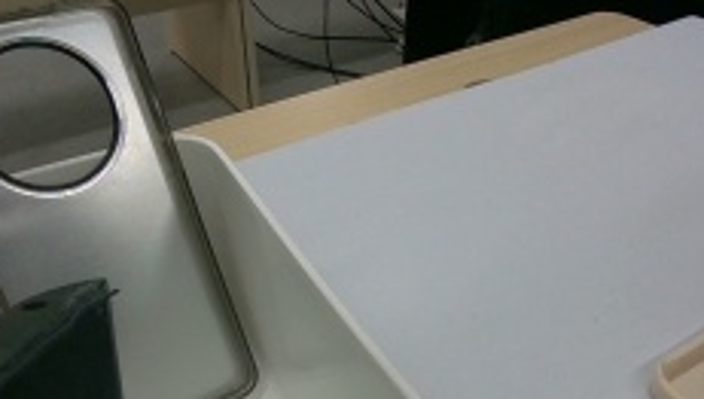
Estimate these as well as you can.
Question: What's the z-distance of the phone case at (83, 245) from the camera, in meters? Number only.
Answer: 0.240

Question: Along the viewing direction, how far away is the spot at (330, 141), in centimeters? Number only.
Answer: 45.6

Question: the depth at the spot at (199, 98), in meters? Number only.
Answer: 1.938

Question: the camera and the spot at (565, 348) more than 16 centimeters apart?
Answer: yes

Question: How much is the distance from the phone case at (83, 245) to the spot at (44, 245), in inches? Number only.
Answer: 0.5

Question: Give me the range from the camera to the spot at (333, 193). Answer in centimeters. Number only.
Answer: 40.6

